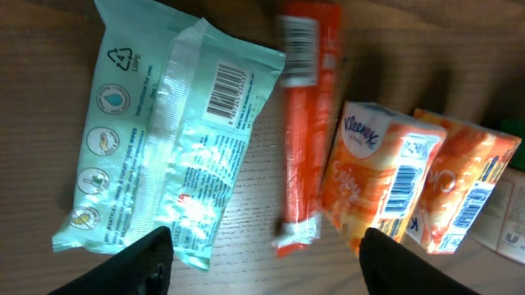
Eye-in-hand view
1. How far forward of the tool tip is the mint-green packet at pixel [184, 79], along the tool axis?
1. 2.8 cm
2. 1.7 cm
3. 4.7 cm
3
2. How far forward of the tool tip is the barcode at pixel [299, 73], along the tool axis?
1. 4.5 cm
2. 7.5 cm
2
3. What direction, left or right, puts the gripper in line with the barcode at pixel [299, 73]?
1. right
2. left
1
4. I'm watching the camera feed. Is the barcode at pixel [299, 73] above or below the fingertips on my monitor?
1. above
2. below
1
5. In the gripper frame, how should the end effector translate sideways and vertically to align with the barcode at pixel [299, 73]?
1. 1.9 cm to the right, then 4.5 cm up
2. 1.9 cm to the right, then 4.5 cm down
1
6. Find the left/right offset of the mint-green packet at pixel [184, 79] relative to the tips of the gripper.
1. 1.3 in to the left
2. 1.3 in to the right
1
